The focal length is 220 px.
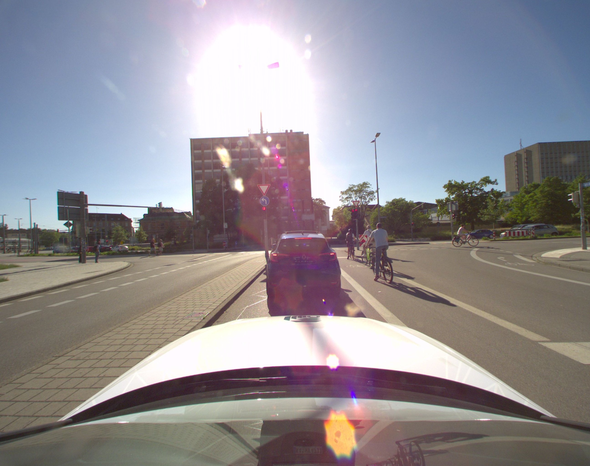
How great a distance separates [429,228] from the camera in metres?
55.4

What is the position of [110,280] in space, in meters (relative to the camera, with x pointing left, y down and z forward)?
(7.70, 1.96, 9.02)

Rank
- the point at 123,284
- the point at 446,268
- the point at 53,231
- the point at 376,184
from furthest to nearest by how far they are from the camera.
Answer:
the point at 53,231, the point at 376,184, the point at 446,268, the point at 123,284

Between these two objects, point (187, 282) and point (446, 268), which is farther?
point (446, 268)

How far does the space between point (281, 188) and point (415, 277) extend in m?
51.5

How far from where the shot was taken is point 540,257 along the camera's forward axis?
1029cm

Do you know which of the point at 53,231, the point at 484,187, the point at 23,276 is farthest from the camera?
the point at 53,231

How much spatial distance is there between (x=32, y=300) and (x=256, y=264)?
6.93 meters

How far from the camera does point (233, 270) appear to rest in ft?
28.6

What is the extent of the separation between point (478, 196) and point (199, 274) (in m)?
54.9

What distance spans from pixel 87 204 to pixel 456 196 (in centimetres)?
5646

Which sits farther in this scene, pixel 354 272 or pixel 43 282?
pixel 43 282

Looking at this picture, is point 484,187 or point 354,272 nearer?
point 354,272

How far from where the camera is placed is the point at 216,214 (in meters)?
50.2

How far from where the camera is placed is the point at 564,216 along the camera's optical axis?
45.3 m

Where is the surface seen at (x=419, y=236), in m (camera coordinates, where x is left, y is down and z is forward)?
(-23.70, 0.95, 43.36)

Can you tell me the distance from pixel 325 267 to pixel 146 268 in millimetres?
12379

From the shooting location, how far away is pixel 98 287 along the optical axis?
7514 mm

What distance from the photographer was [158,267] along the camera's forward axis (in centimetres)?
1281

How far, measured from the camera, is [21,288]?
7.85m

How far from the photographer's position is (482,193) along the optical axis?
45.2m

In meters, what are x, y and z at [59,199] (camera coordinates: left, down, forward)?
(19.78, -2.59, 18.24)

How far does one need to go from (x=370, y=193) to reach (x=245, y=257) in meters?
58.0
